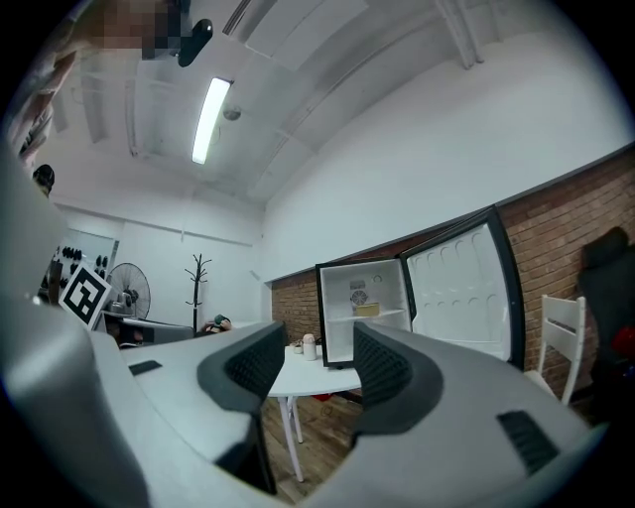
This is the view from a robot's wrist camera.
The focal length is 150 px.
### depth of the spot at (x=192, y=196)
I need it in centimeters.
200.6 cm

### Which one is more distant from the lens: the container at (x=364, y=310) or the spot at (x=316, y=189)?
the spot at (x=316, y=189)

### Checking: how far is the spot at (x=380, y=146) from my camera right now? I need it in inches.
45.8 in

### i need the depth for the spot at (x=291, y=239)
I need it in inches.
78.9 in

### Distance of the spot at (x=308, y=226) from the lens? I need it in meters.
1.772 m

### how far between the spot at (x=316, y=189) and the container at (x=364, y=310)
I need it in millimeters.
1578 mm

